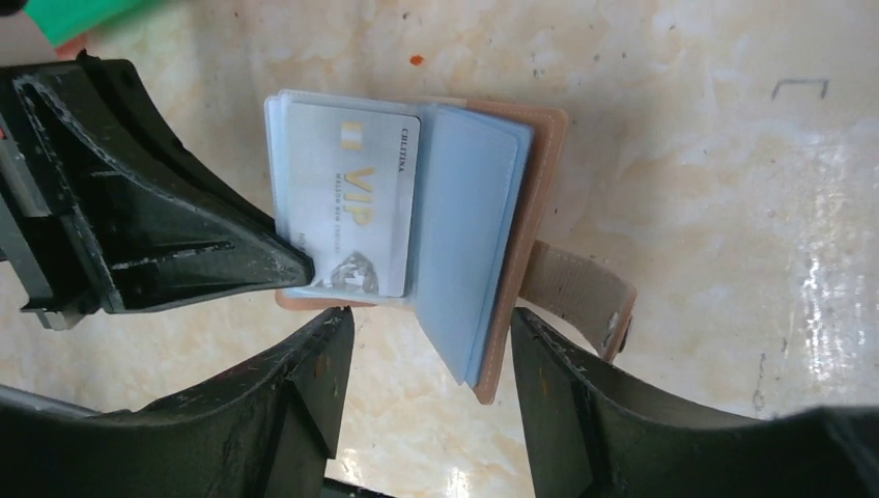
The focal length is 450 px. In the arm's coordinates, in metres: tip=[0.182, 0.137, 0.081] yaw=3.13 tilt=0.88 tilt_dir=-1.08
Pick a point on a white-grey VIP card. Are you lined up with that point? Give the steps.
White-grey VIP card: pixel (352, 147)
Where the gripper would land, going straight down: (459, 300)
Offset right in the picture: about -0.050 m
Offset up in the picture: about 0.058 m
Picture right, in the arm's axes = (cos(yaw), sin(yaw)) = (cos(3.13), sin(3.13)) = (-1.000, 0.012)
Picture up, in the arm's axes = (-sin(yaw), cos(yaw)) = (-0.012, -1.000)
Move = offset right * picture right + offset up * picture up = -0.050 * (-1.000, 0.012) + 0.058 * (-0.012, -1.000) = (0.049, -0.059) m
Goal = tip + move = (0.182, 0.137) + (0.049, -0.059) = (0.231, 0.078) m
Length of the move = sqrt(0.049^2 + (-0.059)^2) = 0.077 m
Lined up (within 0.02 m)? 0.077 >= 0.02, so no
